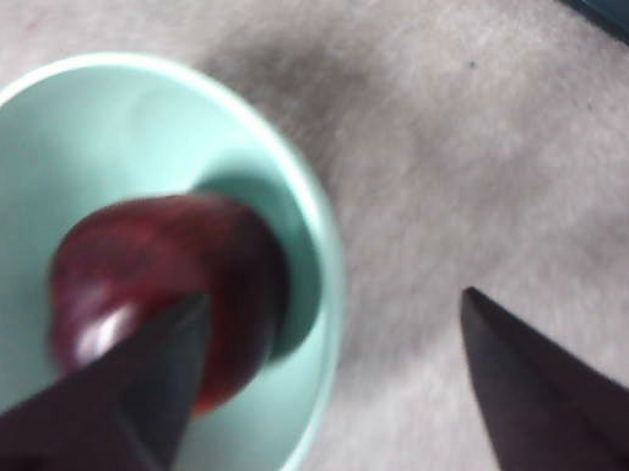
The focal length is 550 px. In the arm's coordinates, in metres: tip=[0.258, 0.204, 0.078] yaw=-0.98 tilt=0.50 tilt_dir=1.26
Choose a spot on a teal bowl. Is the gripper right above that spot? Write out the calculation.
Teal bowl: at (95, 130)
Going straight down, the gripper lands at: (336, 307)
Offset right in the picture ≈ -0.075 m
Offset up in the picture ≈ 0.042 m
Picture right, in the arm's axes = (cos(yaw), sin(yaw)) = (cos(-0.98), sin(-0.98)) = (0.557, -0.830)
Picture up, in the arm's axes = (-sin(yaw), cos(yaw)) = (0.830, 0.557)
Move = offset right * picture right + offset up * picture up = -0.075 * (0.557, -0.830) + 0.042 * (0.830, 0.557) = (-0.007, 0.086) m
New position = tip + move = (0.258, 0.204) + (-0.007, 0.086) = (0.251, 0.290) m
Length of the move = sqrt((-0.007)^2 + 0.086^2) = 0.086 m
Lined up (within 0.02 m)? 0.086 >= 0.02, so no
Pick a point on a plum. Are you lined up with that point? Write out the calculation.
Plum: at (133, 256)
Going straight down, the gripper lands at: (336, 307)
Offset right in the picture ≈ -0.051 m
Offset up in the picture ≈ 0.009 m
Picture right, in the arm's axes = (cos(yaw), sin(yaw)) = (cos(-0.98), sin(-0.98)) = (0.557, -0.830)
Picture up, in the arm's axes = (-sin(yaw), cos(yaw)) = (0.830, 0.557)
Move = offset right * picture right + offset up * picture up = -0.051 * (0.557, -0.830) + 0.009 * (0.830, 0.557) = (-0.021, 0.047) m
New position = tip + move = (0.258, 0.204) + (-0.021, 0.047) = (0.237, 0.251) m
Length of the move = sqrt((-0.021)^2 + 0.047^2) = 0.051 m
Lined up (within 0.02 m)? 0.051 >= 0.02, so no
